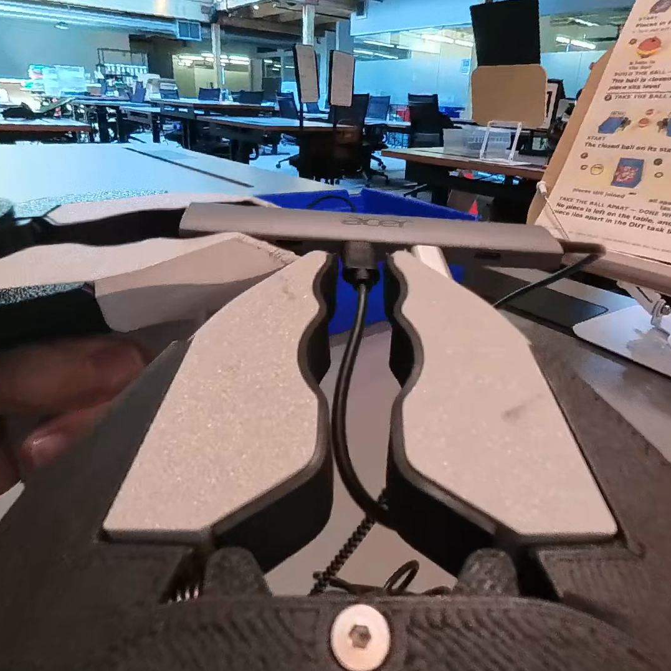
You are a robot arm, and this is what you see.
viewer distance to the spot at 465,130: 237.0 centimetres
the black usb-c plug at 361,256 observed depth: 14.6 centimetres
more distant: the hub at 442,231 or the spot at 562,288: the spot at 562,288
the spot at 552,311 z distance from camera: 56.7 centimetres
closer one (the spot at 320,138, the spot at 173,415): the spot at 173,415
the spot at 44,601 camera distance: 6.2 centimetres
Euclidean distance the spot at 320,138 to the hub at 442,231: 370.4 centimetres
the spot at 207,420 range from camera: 8.2 centimetres
